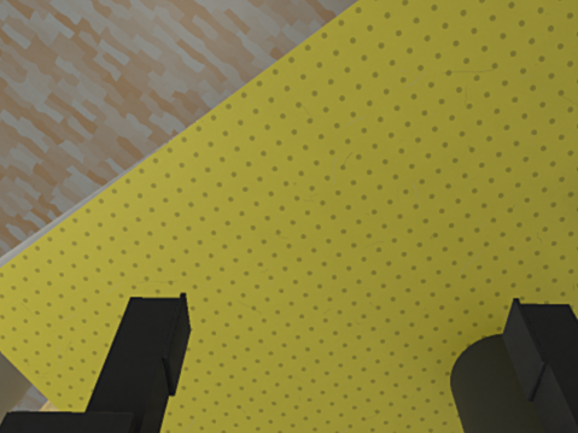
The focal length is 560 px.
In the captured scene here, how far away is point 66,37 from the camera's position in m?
1.138

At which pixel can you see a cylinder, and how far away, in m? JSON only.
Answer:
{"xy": [491, 391], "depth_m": 0.228}

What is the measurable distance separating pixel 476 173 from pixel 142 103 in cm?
103.3

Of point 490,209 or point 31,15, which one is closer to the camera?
point 490,209

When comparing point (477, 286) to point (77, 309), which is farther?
point (77, 309)

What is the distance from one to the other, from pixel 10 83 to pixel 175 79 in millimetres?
350

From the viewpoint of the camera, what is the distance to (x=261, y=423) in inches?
11.35

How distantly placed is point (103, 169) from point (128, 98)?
170mm

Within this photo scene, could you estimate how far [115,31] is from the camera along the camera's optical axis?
1126 millimetres

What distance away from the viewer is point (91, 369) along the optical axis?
28.6 centimetres

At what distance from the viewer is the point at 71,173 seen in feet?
4.049

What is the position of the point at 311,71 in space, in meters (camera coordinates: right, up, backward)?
(0.009, 0.059, -0.227)

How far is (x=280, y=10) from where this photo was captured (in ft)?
3.557

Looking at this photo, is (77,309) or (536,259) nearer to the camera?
(536,259)

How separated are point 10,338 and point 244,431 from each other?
0.417 feet

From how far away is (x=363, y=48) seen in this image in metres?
0.223

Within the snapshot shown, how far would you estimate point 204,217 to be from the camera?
0.253m

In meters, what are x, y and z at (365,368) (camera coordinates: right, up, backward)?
(0.037, -0.075, -0.272)
